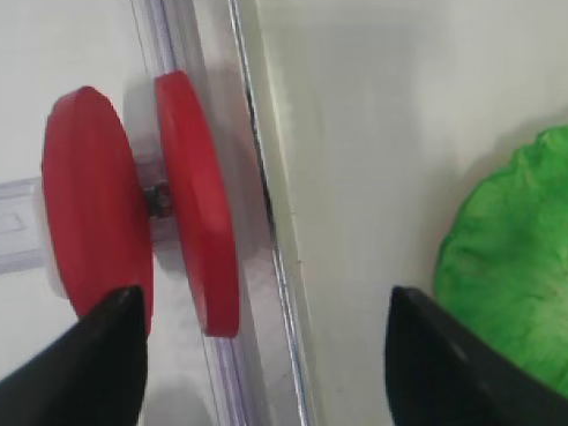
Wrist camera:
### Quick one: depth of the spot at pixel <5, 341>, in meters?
I'd say 0.227 meters.

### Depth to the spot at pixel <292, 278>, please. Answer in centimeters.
That's 23.0 centimeters.

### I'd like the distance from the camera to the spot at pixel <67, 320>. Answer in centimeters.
I'd estimate 22.8 centimeters.

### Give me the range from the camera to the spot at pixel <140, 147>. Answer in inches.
Looks like 8.5 inches.

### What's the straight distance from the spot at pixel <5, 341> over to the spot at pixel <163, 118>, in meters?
Looks like 0.128 meters.

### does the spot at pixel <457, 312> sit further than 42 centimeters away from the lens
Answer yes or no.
No.

